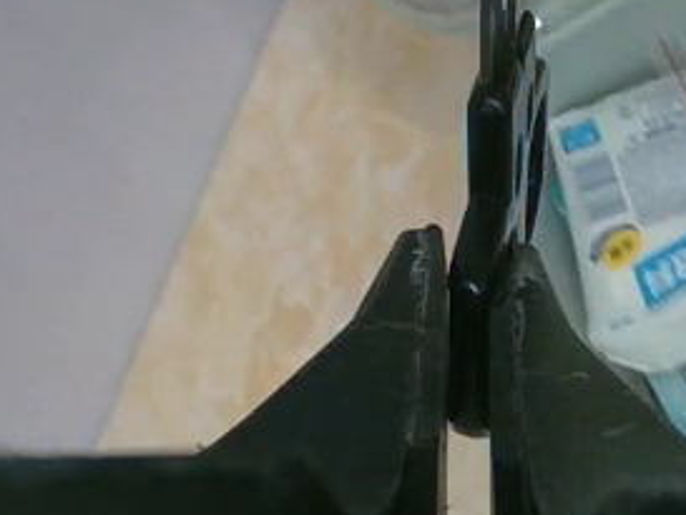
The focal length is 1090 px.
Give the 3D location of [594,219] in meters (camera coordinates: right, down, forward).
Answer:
(0.093, -0.014, 0.396)

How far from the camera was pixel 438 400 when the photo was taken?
0.305 ft

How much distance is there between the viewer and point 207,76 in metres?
0.54

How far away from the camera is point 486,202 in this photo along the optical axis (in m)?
0.13

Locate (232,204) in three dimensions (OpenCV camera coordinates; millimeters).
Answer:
(-54, -28, 554)

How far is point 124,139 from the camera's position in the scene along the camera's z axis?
0.52 metres

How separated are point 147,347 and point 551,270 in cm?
25.3

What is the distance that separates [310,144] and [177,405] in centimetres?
14.5

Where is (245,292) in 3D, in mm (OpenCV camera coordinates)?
(-46, 16, 543)

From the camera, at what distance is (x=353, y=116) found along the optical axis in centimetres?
51.7

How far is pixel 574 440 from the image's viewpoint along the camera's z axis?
82 mm

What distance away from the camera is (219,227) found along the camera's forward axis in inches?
21.89

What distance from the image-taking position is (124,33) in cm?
49.2

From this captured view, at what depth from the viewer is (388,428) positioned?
0.09 m

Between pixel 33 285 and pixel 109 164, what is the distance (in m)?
0.06
